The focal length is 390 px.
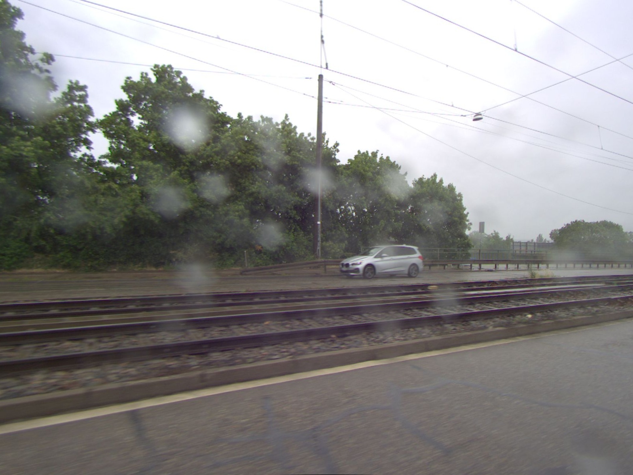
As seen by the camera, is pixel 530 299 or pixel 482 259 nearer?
pixel 530 299

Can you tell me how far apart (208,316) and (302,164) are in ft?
68.3

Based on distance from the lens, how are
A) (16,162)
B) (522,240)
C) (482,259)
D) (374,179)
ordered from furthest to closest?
(522,240) > (374,179) > (482,259) > (16,162)

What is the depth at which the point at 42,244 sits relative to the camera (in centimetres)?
1837

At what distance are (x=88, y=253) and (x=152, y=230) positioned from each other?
117 inches

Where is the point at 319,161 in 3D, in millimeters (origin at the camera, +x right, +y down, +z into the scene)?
(261, -5107, 27313)

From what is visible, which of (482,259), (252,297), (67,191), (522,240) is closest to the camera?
(252,297)

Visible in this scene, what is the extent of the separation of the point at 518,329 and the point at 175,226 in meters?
18.1

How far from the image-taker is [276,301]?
10.1 meters

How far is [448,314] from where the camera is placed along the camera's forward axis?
27.7 feet

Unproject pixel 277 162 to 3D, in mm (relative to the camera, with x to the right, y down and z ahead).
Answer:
(-2592, -4895, 26495)

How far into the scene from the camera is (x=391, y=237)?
37682 millimetres

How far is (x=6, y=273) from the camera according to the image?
1780 cm

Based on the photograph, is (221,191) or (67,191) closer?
(67,191)

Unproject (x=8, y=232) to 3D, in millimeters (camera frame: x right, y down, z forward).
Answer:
(-14114, -232, 18432)

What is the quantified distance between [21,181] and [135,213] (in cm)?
541

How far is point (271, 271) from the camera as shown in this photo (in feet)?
64.3

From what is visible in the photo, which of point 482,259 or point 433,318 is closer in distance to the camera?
point 433,318

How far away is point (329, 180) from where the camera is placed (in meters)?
28.5

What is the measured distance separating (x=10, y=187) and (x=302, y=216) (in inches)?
742

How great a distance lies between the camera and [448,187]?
33.2m

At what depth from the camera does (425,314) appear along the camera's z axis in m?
8.12

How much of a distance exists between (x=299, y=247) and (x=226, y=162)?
274 inches
